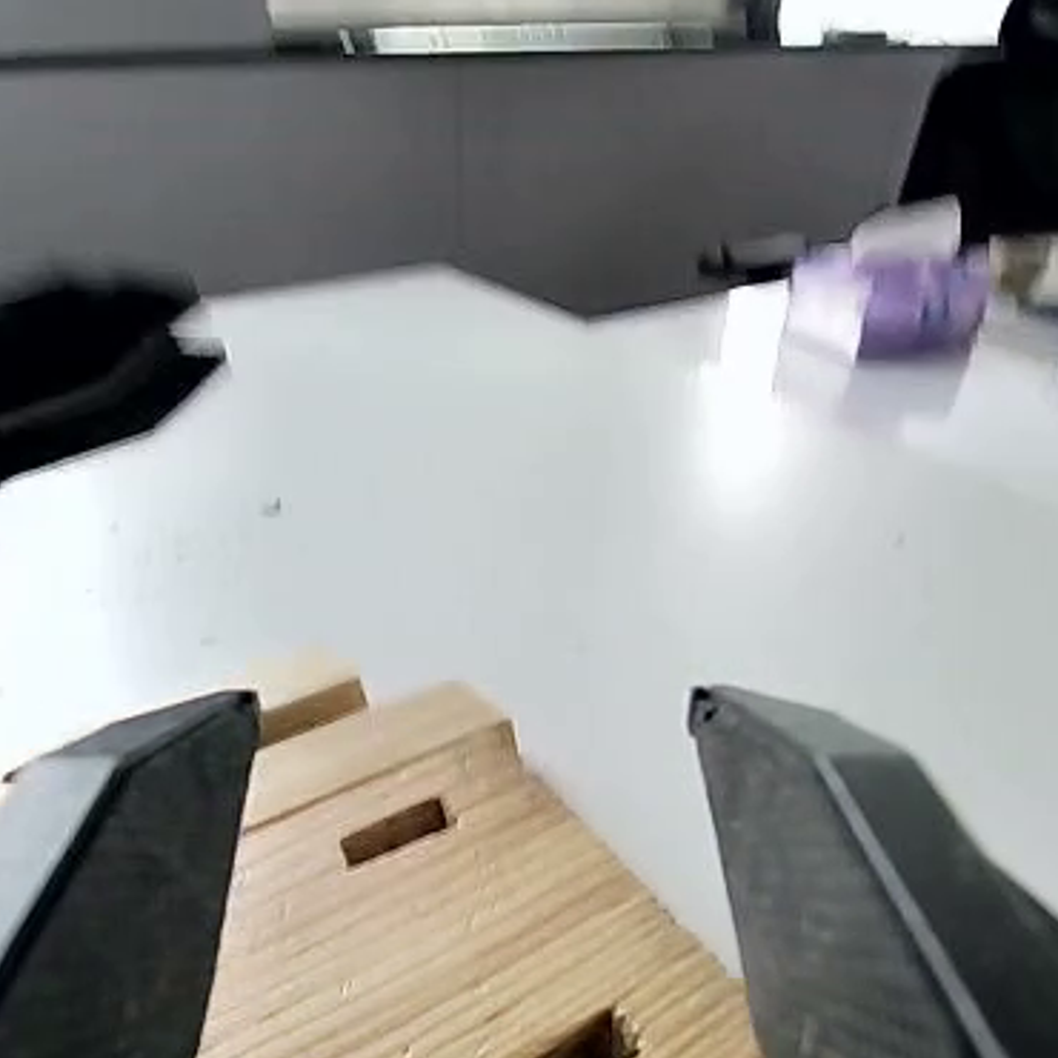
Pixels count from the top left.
Would the tissue box near (853, 304) go between two walls 4 cm apart?
a: No
b: Yes
Answer: a
